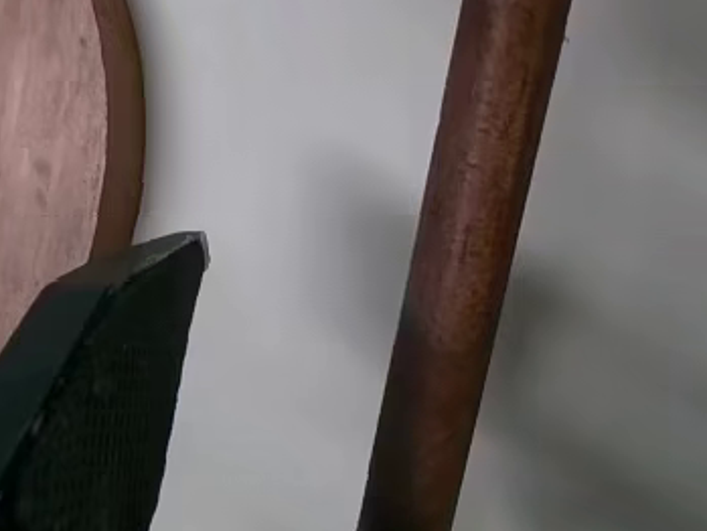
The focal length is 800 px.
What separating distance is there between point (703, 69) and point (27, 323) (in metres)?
0.096

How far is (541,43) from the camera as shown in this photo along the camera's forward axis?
3.19 inches

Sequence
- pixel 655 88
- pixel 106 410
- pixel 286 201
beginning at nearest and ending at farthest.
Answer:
pixel 106 410
pixel 655 88
pixel 286 201

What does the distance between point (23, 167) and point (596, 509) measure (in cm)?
11.9

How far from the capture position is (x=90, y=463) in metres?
0.070

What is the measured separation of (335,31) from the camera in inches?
5.63

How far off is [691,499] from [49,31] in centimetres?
13.8

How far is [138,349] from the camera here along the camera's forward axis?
81mm

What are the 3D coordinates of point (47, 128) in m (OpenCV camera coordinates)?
(-0.058, -0.026, 0.152)

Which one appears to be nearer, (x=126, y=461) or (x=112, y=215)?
(x=126, y=461)

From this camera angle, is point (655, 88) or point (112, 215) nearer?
point (655, 88)

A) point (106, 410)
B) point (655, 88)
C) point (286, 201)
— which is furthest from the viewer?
point (286, 201)

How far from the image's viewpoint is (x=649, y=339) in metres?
0.121

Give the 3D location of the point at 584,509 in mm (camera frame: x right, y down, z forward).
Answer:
(36, 38, 128)

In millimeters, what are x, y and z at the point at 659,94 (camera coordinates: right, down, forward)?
(46, -25, 115)

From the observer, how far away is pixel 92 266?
0.086 m

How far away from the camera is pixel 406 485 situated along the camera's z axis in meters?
0.092

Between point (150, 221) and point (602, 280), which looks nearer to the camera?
point (602, 280)

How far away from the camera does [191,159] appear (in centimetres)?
15.5

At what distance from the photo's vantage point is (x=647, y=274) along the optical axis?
0.120m

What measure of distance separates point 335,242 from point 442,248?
0.059 m

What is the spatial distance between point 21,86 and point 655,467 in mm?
131

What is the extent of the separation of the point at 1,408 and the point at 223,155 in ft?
0.309
